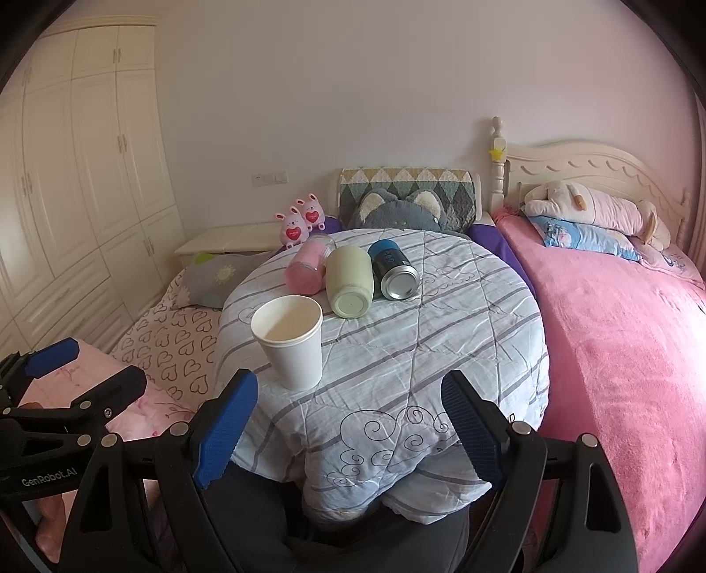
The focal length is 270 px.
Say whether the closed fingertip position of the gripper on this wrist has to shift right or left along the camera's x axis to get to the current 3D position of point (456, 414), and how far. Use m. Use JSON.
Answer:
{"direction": "right", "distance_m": 0.043}

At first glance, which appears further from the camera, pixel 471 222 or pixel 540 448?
pixel 471 222

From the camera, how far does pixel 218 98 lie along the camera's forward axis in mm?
1262

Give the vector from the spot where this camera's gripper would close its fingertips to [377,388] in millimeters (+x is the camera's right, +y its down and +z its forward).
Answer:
(32, 60, 162)

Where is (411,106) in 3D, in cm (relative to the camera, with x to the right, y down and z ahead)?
(32.2, -98.9, 109.9)

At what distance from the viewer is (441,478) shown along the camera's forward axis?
0.952 ft

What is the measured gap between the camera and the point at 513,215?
1.163m

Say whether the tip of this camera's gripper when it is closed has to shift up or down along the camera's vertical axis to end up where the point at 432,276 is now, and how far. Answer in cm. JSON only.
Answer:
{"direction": "up", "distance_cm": 8.2}

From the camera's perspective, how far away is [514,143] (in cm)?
103.3

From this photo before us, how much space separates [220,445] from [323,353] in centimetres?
27.2

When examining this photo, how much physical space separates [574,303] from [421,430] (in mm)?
678

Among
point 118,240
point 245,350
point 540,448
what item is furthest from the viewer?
point 118,240

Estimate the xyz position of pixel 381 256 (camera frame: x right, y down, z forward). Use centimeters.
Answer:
(5.5, -7.4, 44.6)

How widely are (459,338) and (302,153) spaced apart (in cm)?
145.5

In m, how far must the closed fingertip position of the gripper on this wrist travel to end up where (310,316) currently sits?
0.158

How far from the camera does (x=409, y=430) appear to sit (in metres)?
0.256

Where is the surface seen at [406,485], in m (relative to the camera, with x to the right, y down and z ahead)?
(0.085, 0.267, 0.324)

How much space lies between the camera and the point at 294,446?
323 millimetres

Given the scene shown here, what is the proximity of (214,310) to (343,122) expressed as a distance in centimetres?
118.7

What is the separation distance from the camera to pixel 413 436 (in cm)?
25.6

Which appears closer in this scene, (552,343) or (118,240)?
(552,343)

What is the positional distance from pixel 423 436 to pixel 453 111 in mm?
1425

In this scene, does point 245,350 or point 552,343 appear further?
point 552,343

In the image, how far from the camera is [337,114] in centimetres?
122.2

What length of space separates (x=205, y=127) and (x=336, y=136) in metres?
0.963

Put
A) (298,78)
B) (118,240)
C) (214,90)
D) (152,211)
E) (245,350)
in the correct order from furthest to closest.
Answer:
(152,211), (118,240), (214,90), (298,78), (245,350)

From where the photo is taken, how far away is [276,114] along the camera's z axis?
128.4 cm
